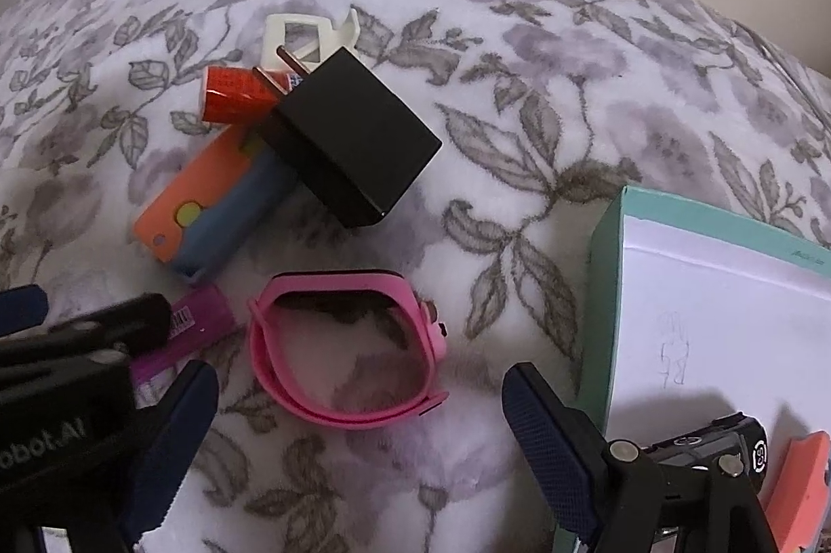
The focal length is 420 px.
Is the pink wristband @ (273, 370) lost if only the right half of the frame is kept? yes
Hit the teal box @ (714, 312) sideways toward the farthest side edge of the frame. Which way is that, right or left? left
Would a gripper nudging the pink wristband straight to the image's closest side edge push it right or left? left
